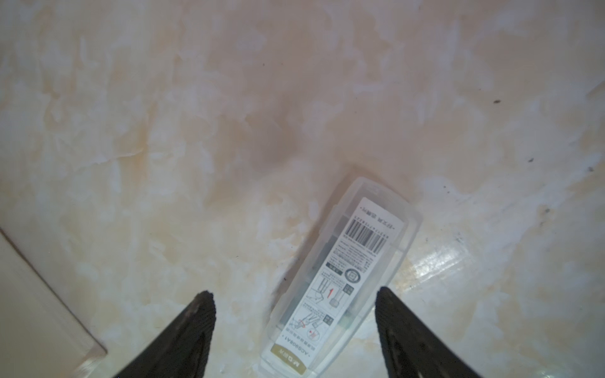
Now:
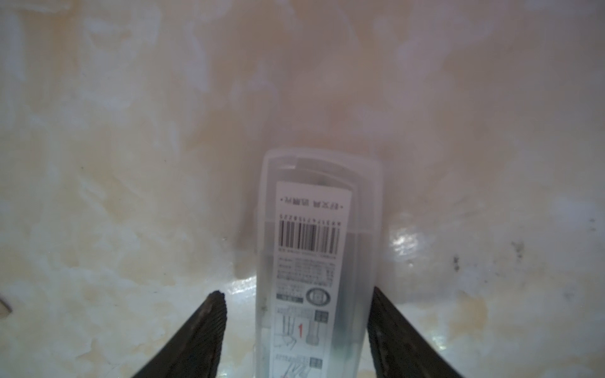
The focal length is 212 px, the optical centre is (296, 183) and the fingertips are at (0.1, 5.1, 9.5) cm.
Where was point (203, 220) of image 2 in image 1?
[222, 248]
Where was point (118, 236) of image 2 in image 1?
[173, 273]
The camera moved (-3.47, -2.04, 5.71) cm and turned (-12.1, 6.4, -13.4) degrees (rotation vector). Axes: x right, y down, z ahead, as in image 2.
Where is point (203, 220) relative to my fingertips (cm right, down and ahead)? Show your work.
In image 1: (222, 248)
Lens distortion: small, but non-square pixels can throw off triangulation
Depth ~ 10.2 cm
Right of the camera ~ -4.5 cm
Down from the camera ~ 1.6 cm
Offset = (right, down, depth) - fingertips = (-4.5, 1.6, 10.2) - (0.1, 5.1, 9.5) = (-4.6, -3.5, 0.7) cm
Between the fingers? no
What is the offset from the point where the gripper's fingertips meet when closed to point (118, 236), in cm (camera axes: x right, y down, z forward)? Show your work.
In image 1: (173, 273)
Lens distortion: small, but non-square pixels can throw off triangulation
Depth ~ 11.1 cm
Right of the camera ~ -9.3 cm
Down from the camera ~ 2.6 cm
Offset = (right, down, depth) - fingertips = (-9.3, 2.6, 11.1) - (0.1, 5.1, 9.5) = (-9.4, -2.5, 1.6) cm
Between the fingers? no
